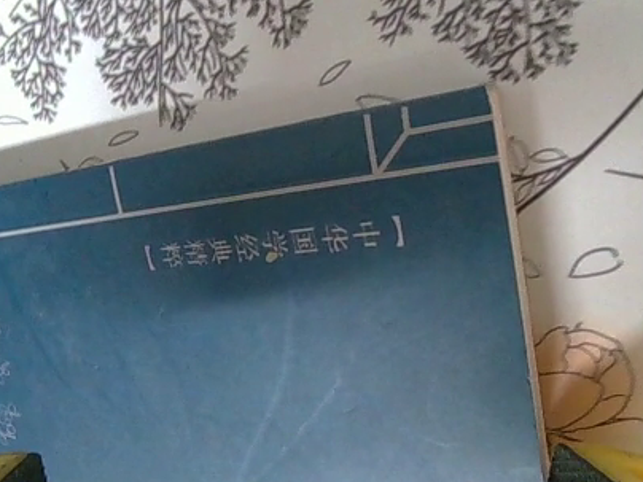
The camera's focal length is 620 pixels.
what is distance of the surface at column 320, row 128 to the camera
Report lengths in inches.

Approx. 3.7 inches.

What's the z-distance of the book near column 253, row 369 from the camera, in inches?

Approx. 4.3 inches.

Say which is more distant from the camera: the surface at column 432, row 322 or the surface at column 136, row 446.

The surface at column 136, row 446.

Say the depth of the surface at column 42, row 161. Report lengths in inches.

Approx. 5.1 inches.

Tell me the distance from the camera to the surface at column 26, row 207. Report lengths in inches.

Approx. 4.7 inches.

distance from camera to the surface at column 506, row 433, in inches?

Approx. 3.7 inches.

